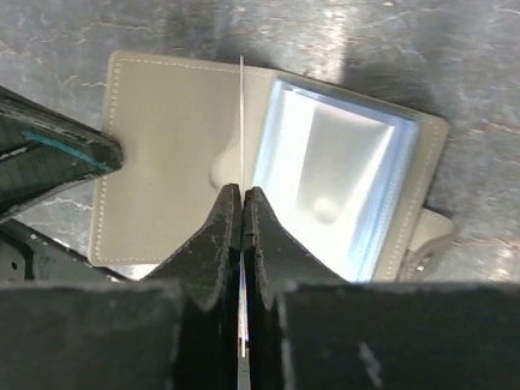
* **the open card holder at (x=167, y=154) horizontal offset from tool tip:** 1.4 inches to the left
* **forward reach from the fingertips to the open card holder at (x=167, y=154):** 2.1 inches
